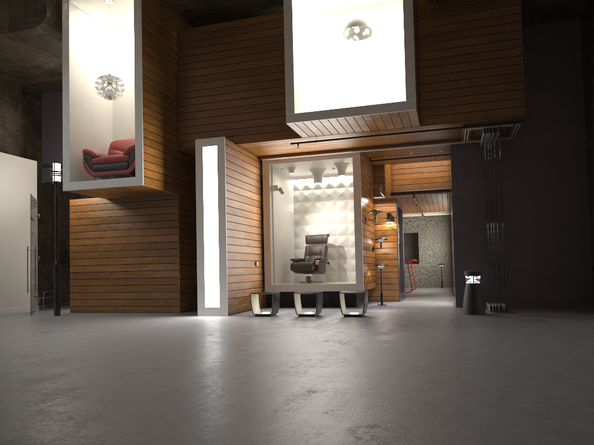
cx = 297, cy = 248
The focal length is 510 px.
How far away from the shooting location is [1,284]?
1005cm

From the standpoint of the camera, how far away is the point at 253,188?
33.2 feet

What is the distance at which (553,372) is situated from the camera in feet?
11.9

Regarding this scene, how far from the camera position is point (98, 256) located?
10.1 meters

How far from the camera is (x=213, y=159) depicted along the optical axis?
8.91m

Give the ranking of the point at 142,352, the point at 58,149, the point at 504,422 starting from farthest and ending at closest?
the point at 58,149, the point at 142,352, the point at 504,422

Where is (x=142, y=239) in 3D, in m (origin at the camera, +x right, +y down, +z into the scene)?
(-2.94, -0.16, 9.81)

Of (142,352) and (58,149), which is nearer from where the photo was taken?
(142,352)

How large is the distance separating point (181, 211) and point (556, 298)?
6.95m

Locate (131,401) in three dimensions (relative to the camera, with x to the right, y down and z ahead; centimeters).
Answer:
(-99, 92, 307)

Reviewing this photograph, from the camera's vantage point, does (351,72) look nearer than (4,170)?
Yes

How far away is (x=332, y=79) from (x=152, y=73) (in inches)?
128

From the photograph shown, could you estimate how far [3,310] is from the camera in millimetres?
10050

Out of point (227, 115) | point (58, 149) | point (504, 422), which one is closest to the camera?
point (504, 422)

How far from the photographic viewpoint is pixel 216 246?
8836mm

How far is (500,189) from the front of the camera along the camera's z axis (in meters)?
8.24

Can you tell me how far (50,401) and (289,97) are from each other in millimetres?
6104

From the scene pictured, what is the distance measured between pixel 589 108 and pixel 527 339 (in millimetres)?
5413

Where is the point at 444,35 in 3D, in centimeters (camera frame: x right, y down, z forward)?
(239, -345, 833)

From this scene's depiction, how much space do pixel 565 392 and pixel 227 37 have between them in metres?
8.46

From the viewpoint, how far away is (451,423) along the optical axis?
251 cm

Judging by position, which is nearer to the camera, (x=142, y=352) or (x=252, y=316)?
(x=142, y=352)

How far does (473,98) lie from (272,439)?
729cm
